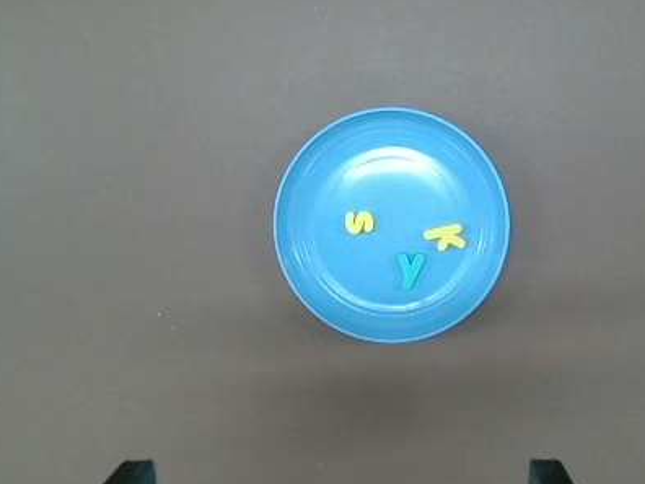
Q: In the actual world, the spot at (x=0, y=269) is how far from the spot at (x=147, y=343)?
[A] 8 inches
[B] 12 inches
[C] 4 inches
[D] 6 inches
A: [D] 6 inches
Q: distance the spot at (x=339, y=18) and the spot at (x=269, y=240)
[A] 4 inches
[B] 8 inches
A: [B] 8 inches
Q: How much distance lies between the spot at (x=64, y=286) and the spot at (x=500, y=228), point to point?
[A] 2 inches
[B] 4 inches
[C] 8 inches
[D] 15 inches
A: [D] 15 inches
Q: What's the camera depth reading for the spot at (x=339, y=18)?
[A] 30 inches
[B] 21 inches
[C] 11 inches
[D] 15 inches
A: [B] 21 inches
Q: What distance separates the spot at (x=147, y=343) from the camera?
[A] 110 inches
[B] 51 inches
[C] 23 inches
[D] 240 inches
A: [C] 23 inches
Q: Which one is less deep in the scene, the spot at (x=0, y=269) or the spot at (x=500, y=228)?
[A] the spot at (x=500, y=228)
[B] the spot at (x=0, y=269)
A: [A] the spot at (x=500, y=228)
